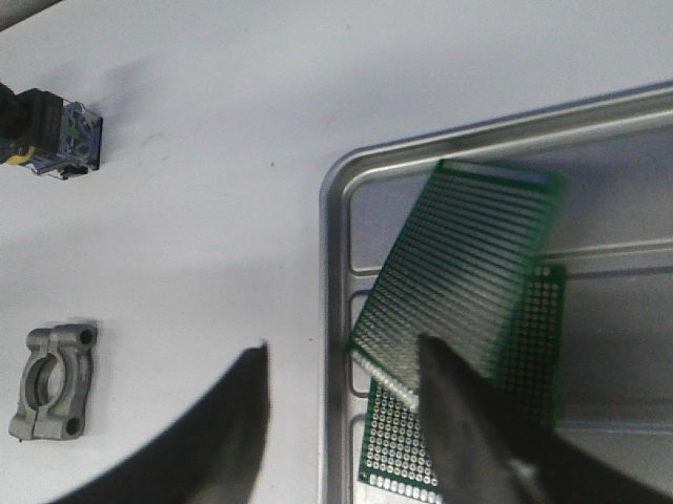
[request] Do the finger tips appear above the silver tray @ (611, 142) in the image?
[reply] no
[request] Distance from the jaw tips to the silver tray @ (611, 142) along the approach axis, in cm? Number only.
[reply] 7.5
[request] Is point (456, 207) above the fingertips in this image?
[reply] yes
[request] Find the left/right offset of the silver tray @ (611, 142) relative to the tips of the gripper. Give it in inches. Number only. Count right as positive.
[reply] 3.5
